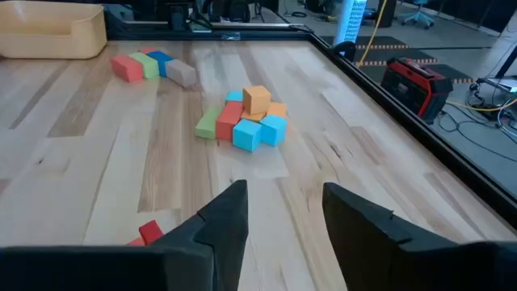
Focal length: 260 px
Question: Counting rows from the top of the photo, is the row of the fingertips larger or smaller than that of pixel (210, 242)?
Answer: smaller

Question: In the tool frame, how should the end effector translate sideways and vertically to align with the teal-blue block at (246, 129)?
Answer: left 3.2 cm, down 4.4 cm

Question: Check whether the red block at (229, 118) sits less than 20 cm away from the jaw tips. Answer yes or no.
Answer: no

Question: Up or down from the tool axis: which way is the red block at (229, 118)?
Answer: down

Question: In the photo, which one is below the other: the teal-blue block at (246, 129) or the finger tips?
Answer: the finger tips

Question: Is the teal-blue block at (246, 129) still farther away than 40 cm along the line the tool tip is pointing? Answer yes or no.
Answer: no

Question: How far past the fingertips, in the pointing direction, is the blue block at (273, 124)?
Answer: about 25.1 cm

